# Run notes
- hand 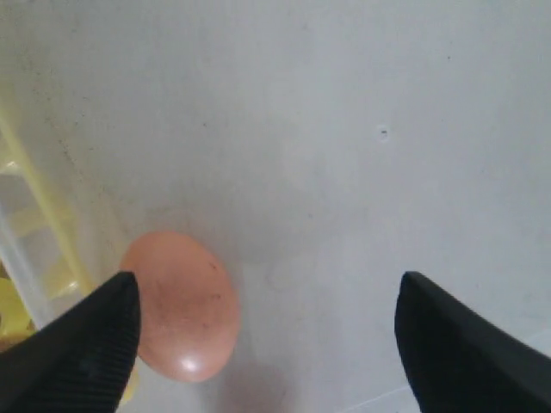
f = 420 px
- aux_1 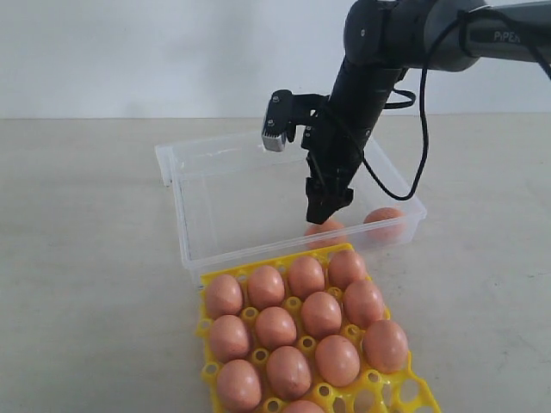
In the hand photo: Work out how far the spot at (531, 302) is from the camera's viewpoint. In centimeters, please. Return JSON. {"result_cm": 19.7}
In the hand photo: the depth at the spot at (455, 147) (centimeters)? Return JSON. {"result_cm": 18.6}
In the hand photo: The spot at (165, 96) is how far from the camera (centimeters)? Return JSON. {"result_cm": 17.1}
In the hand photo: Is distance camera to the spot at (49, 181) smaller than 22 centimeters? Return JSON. {"result": true}
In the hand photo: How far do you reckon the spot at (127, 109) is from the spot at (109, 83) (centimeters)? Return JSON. {"result_cm": 1.2}
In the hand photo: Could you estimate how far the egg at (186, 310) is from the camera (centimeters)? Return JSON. {"result_cm": 13.8}
